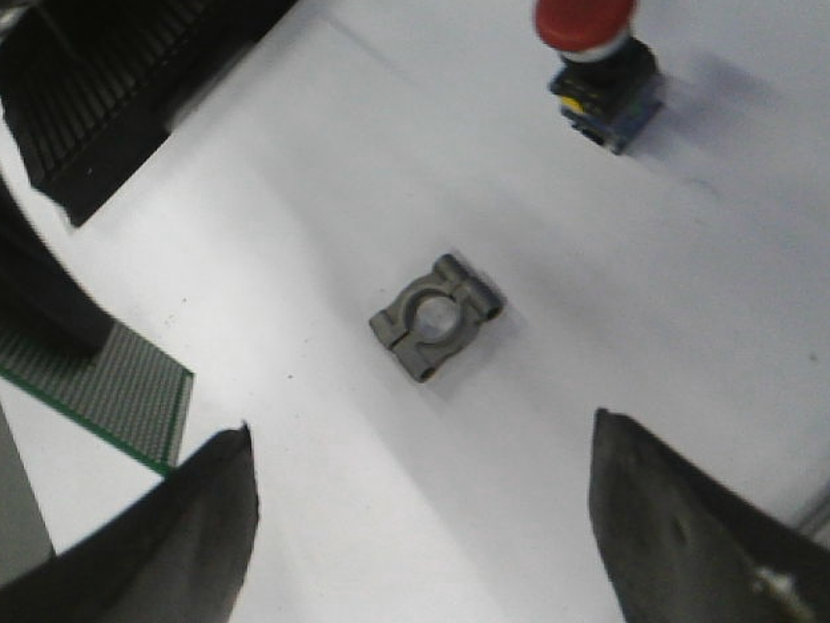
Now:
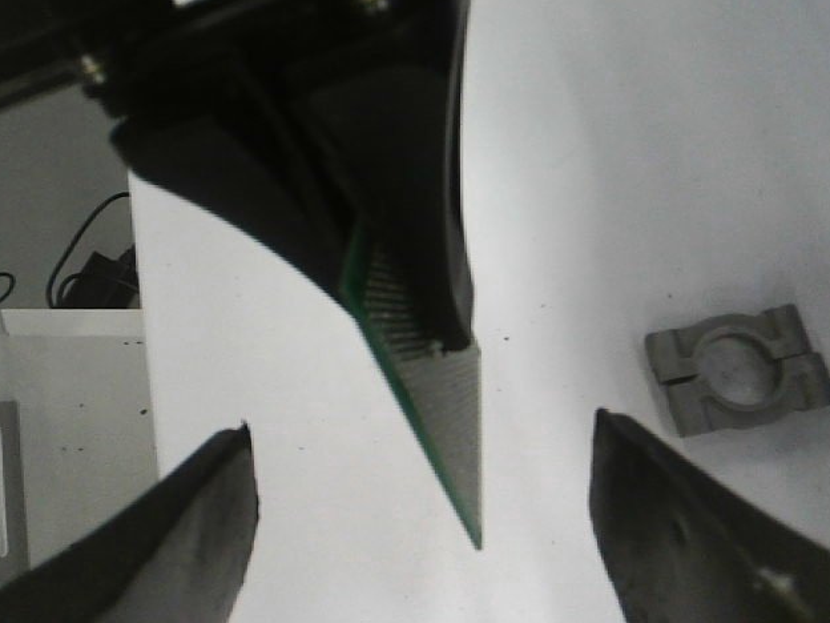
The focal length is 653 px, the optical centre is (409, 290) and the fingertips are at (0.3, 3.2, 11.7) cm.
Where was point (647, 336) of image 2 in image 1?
[369, 321]
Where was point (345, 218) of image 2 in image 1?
out of view
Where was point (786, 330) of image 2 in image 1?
[449, 272]
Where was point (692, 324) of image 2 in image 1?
[394, 300]
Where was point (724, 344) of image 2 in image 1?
[426, 304]
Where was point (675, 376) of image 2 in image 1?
[393, 339]
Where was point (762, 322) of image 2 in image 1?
[433, 275]
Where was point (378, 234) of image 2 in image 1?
out of view
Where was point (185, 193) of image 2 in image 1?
out of view
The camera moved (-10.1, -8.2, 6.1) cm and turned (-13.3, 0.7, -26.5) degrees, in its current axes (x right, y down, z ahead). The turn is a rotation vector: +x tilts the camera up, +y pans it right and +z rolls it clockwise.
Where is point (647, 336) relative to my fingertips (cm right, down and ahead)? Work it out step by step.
In image 1: (369, 321)
Lens distortion: small
Without the rotation = (369, 321) rotated by (13.3, -0.7, 26.5) degrees = (386, 150)
Disparity in x = 386 - 647 = -261 px
Pixels from centre = 386 - 409 = -23 px
Depth = (focal length * move right - pixels from centre * move ahead) / disparity = (653 * (-10.1) - (-23) * 6.1) / (-261) = (-6595.3 - (-140.3)) / (-261) = -6455 / (-261) = 24.7 cm
Right of the camera = (x - centre x) * depth / focal length = (647 - 409) * 24.7 / 653 = 9.0 cm
Down from the camera = (y - centre y) * depth / focal length = (336 - 290) * 24.7 / 653 = 1.7 cm
Offset = (right, down, depth) - fingertips = (9.0, 1.7, 24.7) - (0.3, 3.2, 11.7) = (8.7, -1.5, 13.0) cm
Between the fingers? no
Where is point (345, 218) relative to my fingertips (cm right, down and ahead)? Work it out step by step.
In image 1: out of view, so can't triangulate
Depth: about 10.9 cm
Right of the camera = (x - centre x) * depth / focal length = (345 - 409) * 10.9 / 653 = -1.1 cm
Down from the camera = (y - centre y) * depth / focal length = (218 - 290) * 10.9 / 653 = -1.2 cm
Offset = (right, down, depth) - fingertips = (-1.1, -1.2, 10.9) - (0.3, 3.2, 11.7) = (-1.4, -4.4, -0.8) cm
Between the fingers? no
